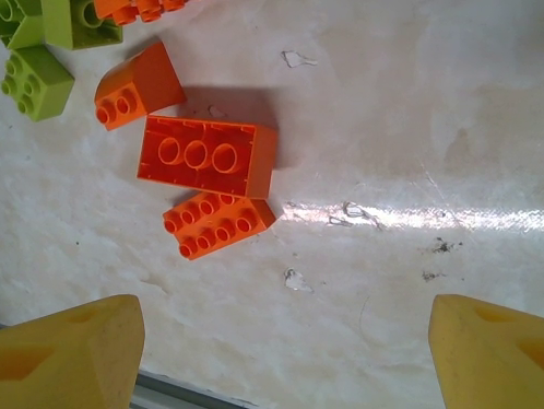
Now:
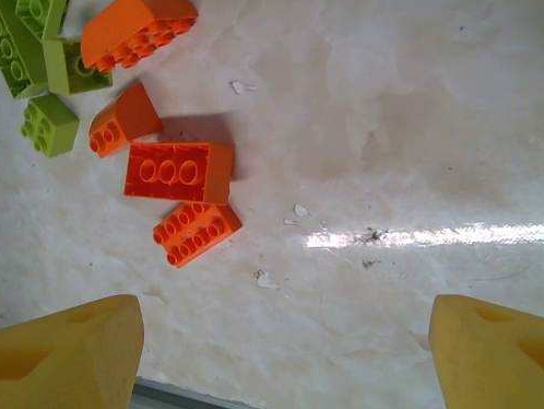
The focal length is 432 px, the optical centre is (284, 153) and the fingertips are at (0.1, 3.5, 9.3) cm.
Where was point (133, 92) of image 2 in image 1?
[153, 53]
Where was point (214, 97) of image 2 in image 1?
[259, 69]
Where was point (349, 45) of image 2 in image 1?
[452, 22]
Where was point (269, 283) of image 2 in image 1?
[300, 285]
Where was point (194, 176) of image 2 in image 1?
[233, 164]
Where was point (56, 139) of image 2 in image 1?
[45, 100]
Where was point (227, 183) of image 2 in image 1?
[270, 173]
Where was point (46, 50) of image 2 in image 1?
out of view
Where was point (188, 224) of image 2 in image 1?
[211, 215]
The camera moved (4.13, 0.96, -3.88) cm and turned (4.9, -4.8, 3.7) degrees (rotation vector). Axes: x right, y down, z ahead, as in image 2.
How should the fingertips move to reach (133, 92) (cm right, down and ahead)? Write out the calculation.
Same point in image 1: (153, 53)
Lens distortion: small
Corrected for the turn = (153, 53) rotated by (-4.9, 4.8, -3.7) degrees = (189, 100)
Parallax in x = 189 - 133 = 56 px
Pixels from centre = 189 - 284 = -95 px
Depth = (focal length × move right - pixels from centre × move ahead) / parallax = (432 × 4.13 - (-95) × (-3.88)) / 56 = (1784.16 - 368.6) / 56 = 1415.56 / 56 = 25.3 cm
Right of the camera = (x - centre x) × depth / focal length = (133 - 284) × 25.3 / 432 = -8.8 cm
Down from the camera = (y - centre y) × depth / focal length = (92 - 153) × 25.3 / 432 = -3.6 cm
Offset = (right, down, depth) - fingertips = (-8.8, -3.6, 25.3) - (0.1, 3.5, 9.3) = (-8.9, -7.1, 16.0) cm
If I closed now, would that point be between the fingertips? no
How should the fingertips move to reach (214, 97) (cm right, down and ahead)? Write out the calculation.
Same point in image 1: (259, 69)
Lens distortion: small
Corrected for the turn = (259, 69) rotated by (-4.9, 4.8, -3.7) degrees = (291, 108)
Parallax in x = 291 - 214 = 77 px
Pixels from centre = 291 - 284 = 7 px
Depth = (focal length × move right - pixels from centre × move ahead) / parallax = (432 × 4.13 - 7 × (-3.88)) / 77 = (1784.16 - (-27.16)) / 77 = 1811.32 / 77 = 23.5 cm
Right of the camera = (x - centre x) × depth / focal length = (214 - 284) × 23.5 / 432 = -3.8 cm
Down from the camera = (y - centre y) × depth / focal length = (97 - 153) × 23.5 / 432 = -3.0 cm
Offset = (right, down, depth) - fingertips = (-3.8, -3.0, 23.5) - (0.1, 3.5, 9.3) = (-3.9, -6.5, 14.2) cm
If I closed now, would that point be between the fingertips? no
